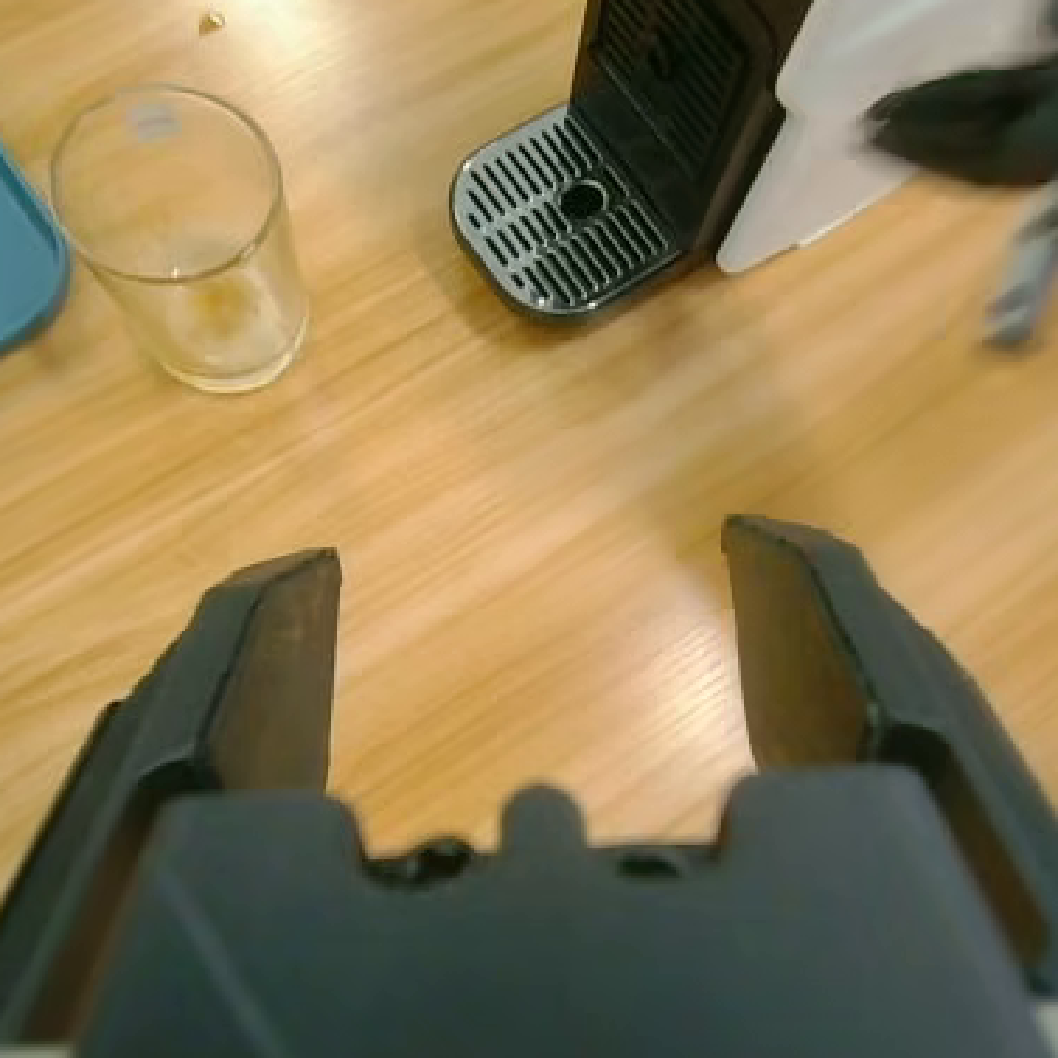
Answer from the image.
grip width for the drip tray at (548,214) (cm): 7
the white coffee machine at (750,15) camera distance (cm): 24
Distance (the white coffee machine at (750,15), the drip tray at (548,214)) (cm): 11
